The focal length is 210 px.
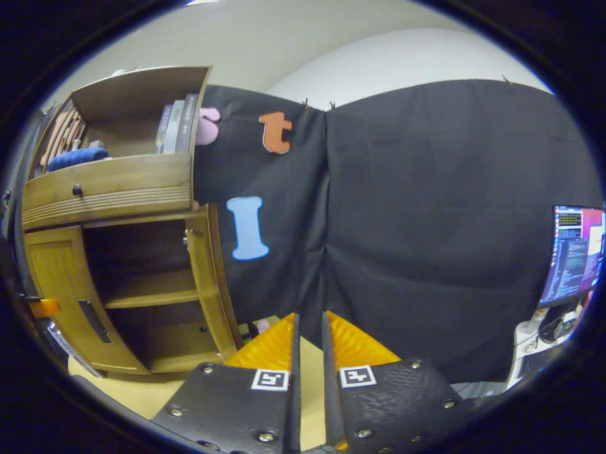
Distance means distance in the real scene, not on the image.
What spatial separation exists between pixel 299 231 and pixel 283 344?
2.942 ft

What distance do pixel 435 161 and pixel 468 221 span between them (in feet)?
0.96

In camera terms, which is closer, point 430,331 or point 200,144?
point 430,331

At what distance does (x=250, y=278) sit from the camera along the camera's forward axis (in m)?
0.84

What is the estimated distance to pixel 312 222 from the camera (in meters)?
1.05

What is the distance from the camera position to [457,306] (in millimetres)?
520

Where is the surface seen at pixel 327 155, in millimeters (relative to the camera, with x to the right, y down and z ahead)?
(144, -473, 1090)

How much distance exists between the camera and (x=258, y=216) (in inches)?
34.48

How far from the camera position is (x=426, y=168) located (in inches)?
25.71

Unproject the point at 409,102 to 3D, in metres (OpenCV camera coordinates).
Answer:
(0.500, -0.671, 0.670)

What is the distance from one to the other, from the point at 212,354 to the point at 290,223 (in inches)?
28.35

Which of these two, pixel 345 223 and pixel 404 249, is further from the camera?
pixel 345 223

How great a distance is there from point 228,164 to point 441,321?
45.91 inches

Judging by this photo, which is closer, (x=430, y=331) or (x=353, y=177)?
(x=430, y=331)

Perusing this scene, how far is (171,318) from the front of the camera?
601 millimetres

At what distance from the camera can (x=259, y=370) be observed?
6.5 cm

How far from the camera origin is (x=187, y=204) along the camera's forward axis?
37.7 cm

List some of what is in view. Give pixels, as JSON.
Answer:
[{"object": "lit monitor", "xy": [575, 253]}, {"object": "cabinet", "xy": [108, 189]}]
